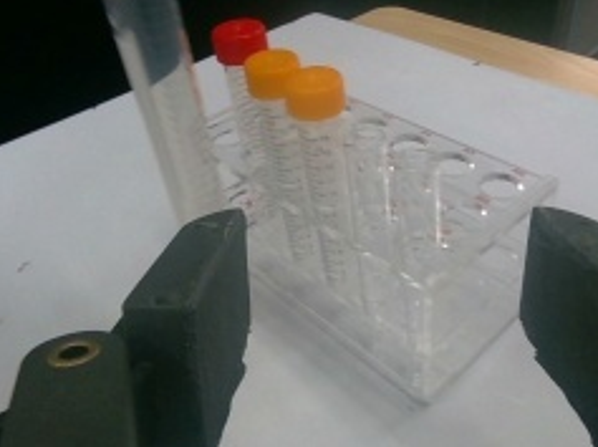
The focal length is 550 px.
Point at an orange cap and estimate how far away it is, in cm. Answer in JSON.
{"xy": [316, 99], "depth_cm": 18.3}
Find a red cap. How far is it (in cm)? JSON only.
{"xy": [238, 34], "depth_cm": 20.9}
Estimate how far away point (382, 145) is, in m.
0.25
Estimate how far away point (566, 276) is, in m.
0.09
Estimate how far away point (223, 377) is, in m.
0.09
